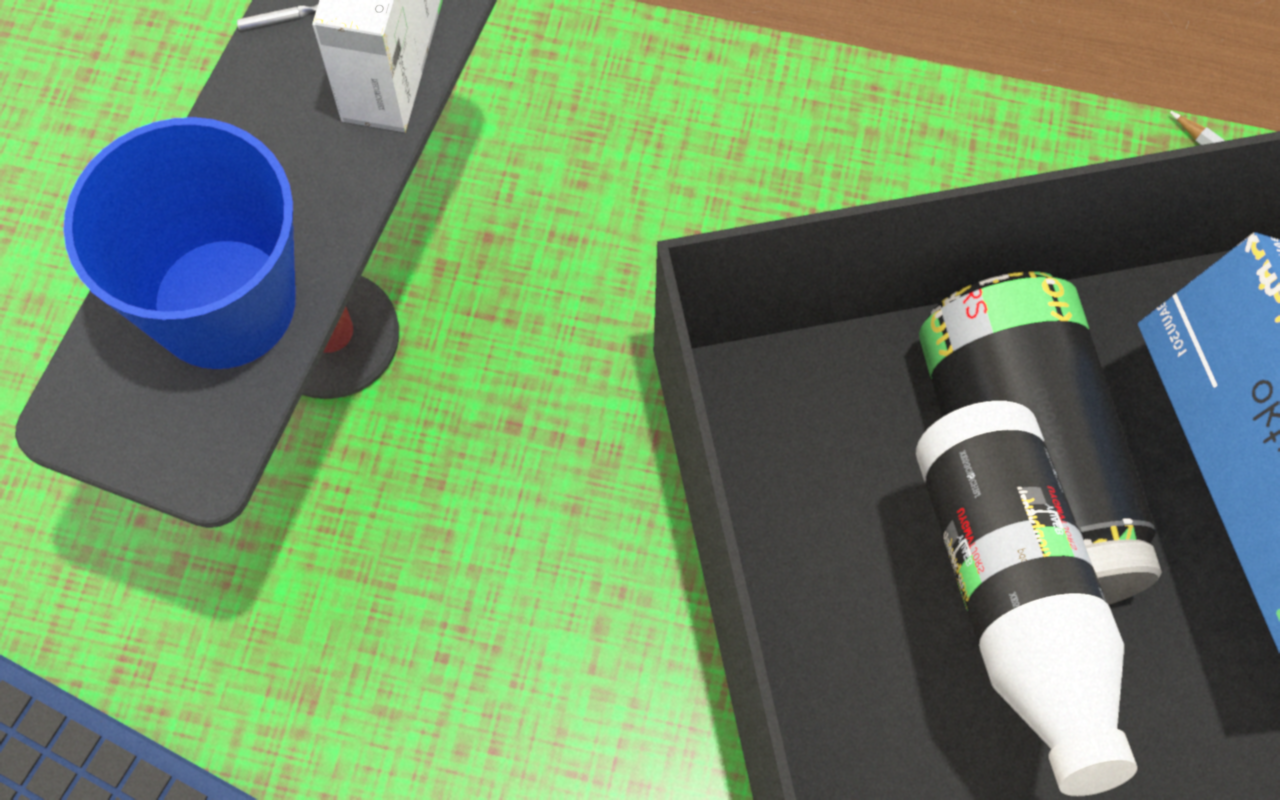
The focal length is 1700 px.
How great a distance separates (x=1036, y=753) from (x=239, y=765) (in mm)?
365

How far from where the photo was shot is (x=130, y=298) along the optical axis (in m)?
0.659

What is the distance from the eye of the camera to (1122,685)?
78.9 centimetres

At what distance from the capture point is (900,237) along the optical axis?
780 millimetres

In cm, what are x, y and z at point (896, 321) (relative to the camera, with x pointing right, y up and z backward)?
(13.0, 4.0, -85.8)

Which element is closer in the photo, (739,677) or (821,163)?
(739,677)

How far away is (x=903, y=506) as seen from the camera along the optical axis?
821 mm

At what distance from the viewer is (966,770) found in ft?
2.540

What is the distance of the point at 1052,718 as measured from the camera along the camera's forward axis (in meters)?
0.649

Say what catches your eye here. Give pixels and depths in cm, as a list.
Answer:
- cup (188, 238): 69.1 cm
- bottle (1030, 588): 66.5 cm

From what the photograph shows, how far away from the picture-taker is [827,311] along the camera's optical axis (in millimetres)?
842

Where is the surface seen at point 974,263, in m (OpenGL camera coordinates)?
(0.162, 0.066, -0.824)

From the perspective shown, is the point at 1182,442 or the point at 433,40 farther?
the point at 1182,442

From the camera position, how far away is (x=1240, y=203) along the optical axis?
0.821 meters

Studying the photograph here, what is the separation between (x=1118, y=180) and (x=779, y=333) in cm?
18.2

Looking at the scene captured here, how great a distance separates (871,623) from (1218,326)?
207mm

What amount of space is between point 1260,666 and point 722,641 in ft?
0.830

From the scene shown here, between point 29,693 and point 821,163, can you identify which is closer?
point 29,693
